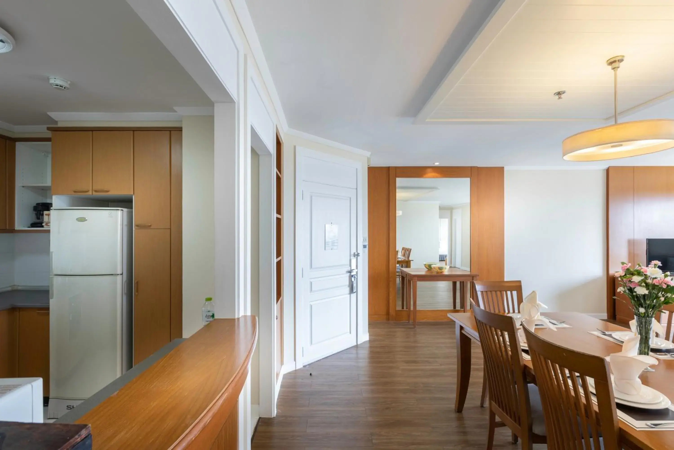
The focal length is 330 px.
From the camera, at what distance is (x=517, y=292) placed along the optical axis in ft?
9.64

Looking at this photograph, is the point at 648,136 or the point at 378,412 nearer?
the point at 648,136

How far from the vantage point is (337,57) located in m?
2.01

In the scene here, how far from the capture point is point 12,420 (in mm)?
652

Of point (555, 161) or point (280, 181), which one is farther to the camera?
point (555, 161)

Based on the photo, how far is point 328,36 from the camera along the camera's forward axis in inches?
70.4

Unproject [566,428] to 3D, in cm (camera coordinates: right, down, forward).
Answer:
(92, 82, 131)

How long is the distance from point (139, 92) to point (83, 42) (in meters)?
0.60

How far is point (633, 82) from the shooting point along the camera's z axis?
216 cm

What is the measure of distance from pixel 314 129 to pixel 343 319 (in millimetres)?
2269

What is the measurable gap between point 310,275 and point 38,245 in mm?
2644

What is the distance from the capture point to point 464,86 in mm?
2254

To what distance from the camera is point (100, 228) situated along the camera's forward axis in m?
2.53

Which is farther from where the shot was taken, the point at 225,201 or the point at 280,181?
the point at 280,181

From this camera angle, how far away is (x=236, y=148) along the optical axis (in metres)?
1.50

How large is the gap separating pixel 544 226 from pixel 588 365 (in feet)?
16.3

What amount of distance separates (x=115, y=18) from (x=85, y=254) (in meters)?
1.83

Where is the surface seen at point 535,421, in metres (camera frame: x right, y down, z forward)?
(1.04, 1.03, 1.71)

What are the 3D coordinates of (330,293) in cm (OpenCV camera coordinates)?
(-8, 81, 383)

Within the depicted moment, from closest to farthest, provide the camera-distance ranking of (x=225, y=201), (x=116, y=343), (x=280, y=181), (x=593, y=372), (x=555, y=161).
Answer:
(x=593, y=372) → (x=225, y=201) → (x=116, y=343) → (x=280, y=181) → (x=555, y=161)

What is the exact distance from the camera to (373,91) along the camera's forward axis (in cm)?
249

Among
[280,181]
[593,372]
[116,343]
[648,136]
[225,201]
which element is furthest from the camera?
[280,181]

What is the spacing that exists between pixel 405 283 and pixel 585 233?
306cm
